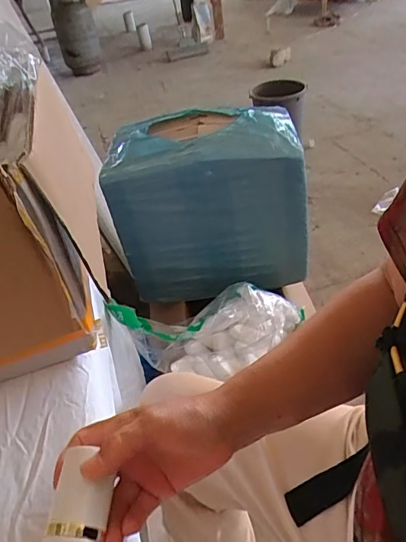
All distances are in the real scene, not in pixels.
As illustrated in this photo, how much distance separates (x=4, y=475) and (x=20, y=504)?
3.3cm

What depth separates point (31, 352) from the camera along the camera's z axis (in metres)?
0.46

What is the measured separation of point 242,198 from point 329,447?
569 millimetres

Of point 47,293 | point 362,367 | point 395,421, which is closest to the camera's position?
point 395,421

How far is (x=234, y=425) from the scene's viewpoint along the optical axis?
353mm

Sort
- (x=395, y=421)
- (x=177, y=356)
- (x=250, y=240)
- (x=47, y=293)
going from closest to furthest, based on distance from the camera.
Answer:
(x=395, y=421) → (x=47, y=293) → (x=177, y=356) → (x=250, y=240)

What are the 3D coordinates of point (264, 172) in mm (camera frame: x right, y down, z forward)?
(127, -202, 914)

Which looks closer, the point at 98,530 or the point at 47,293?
the point at 98,530

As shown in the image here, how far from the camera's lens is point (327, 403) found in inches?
15.10

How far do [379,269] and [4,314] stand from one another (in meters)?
0.35

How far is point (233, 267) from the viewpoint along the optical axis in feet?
3.46

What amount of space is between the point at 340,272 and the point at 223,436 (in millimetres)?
1288

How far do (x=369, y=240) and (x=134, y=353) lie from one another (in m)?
1.09

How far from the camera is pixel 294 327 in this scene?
978 mm

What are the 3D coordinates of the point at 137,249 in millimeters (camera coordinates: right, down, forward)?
(-144, -49, 1000)

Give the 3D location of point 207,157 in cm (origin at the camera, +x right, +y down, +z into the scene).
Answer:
(1.0, -22.8, 89.6)

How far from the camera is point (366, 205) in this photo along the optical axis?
1.81 metres

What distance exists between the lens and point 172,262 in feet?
3.38

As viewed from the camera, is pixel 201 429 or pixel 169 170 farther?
pixel 169 170

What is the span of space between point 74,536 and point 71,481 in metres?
0.03

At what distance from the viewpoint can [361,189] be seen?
192.2 cm

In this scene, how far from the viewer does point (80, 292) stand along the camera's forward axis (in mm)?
454
